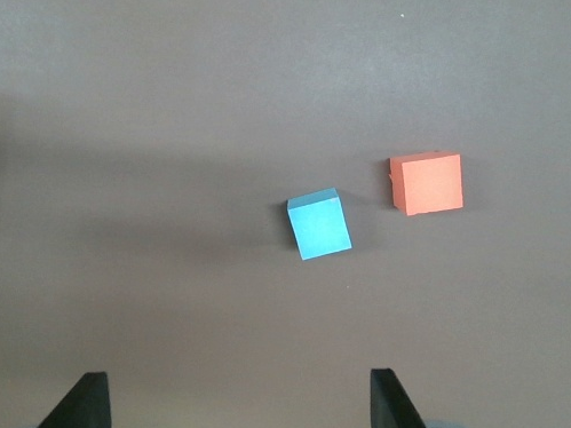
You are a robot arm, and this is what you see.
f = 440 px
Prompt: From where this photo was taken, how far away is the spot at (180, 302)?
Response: The estimated depth of the spot at (180, 302) from the camera is 57.5 centimetres.

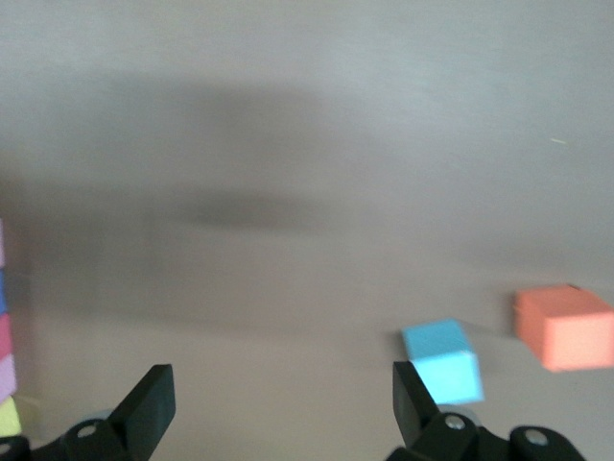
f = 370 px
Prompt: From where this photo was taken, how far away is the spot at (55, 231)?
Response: The estimated depth of the spot at (55, 231) from the camera is 40.4 centimetres.

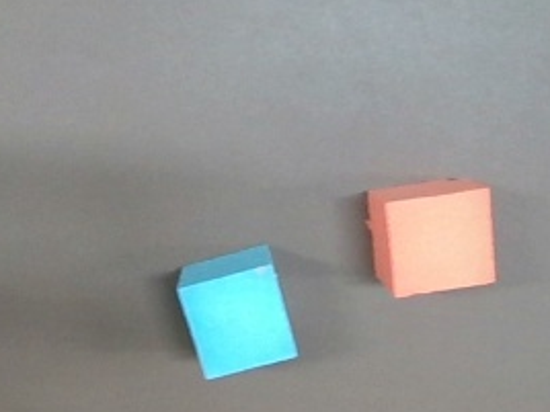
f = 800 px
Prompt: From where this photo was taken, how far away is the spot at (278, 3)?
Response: The estimated depth of the spot at (278, 3) from the camera is 50.0 centimetres.

